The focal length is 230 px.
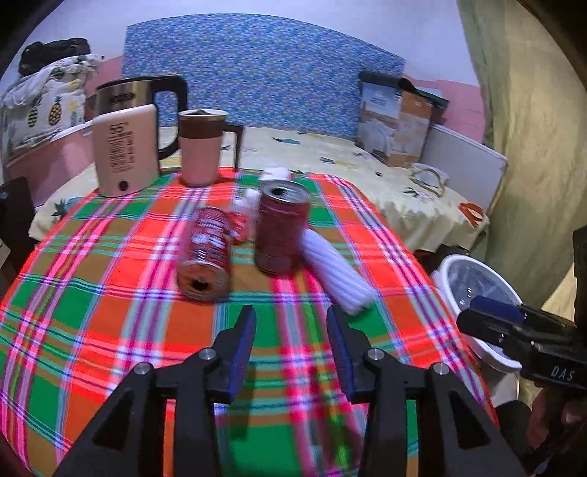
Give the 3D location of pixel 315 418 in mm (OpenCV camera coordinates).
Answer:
(18, 115, 127)

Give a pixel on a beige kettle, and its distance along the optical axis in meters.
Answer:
(125,147), 0.279 meters

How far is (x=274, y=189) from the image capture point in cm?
20.7

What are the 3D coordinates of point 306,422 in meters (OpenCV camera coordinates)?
(0.012, 0.116, 0.124)

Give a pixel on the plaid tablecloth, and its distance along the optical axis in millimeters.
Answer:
(110, 294), 171 millimeters

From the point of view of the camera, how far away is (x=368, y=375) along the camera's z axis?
6.9 cm

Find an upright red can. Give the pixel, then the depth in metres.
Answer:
(281, 231), 0.205 metres

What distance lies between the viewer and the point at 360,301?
194mm

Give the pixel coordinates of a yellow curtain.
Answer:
(532, 147)

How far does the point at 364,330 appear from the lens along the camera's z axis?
19.6cm

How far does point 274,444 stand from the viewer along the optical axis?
109mm

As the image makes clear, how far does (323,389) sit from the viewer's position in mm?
147

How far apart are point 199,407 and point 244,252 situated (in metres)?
0.212

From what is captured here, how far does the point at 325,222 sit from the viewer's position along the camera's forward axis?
1.113ft

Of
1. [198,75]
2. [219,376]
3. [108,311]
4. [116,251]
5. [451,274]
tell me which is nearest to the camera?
[219,376]

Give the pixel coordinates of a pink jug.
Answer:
(200,147)

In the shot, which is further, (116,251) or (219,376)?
(116,251)

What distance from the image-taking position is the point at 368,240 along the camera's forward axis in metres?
0.318

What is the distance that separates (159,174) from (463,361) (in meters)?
0.577

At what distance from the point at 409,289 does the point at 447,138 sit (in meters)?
1.375

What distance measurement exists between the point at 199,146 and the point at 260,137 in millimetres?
927

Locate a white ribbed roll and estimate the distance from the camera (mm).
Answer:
(336, 275), 210 mm

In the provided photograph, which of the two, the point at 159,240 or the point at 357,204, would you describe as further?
the point at 357,204
